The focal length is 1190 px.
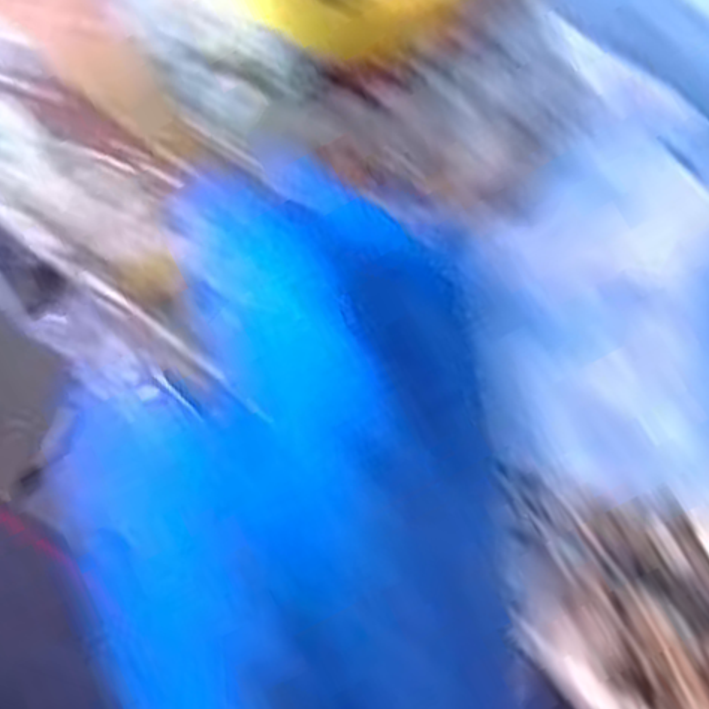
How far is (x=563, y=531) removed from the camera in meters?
0.482

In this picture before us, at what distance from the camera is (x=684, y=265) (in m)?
0.468

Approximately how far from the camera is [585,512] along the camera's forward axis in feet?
1.578

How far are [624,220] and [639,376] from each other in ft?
0.203

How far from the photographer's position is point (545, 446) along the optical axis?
0.480 meters

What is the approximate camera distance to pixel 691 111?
432 millimetres

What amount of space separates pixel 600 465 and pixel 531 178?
11.4 cm

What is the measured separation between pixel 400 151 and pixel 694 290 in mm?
124

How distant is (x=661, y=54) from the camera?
436 mm

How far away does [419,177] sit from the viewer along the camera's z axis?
448 mm

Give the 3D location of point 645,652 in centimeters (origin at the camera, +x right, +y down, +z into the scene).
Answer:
(10.6, 10.9, 48.1)

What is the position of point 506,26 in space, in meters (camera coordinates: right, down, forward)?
(0.056, -0.122, 0.441)

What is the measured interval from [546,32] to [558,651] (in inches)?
9.41

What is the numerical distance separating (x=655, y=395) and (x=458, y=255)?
3.65 inches

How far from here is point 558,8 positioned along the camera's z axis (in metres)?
0.430

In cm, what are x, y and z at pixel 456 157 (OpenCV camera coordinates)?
(3.8, -7.4, 44.6)

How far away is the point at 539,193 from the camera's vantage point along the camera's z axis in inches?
17.88
